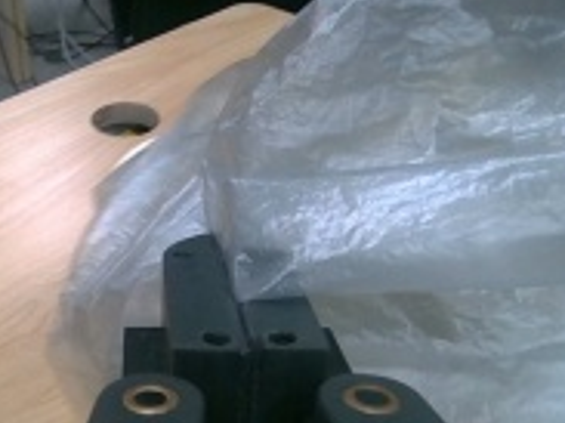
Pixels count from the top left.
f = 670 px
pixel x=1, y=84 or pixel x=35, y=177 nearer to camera Pixel x=35, y=177
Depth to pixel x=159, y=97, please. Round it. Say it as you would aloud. Fifty-one centimetres
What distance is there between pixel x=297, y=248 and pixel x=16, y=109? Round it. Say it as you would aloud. Forty-two centimetres
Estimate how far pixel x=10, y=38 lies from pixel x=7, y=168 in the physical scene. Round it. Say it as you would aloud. One hundred thirty-three centimetres
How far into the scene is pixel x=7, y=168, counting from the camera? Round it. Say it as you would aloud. Forty-one centimetres
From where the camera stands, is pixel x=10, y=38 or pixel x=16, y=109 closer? Pixel x=16, y=109
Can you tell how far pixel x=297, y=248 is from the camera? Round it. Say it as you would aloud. Eleven centimetres
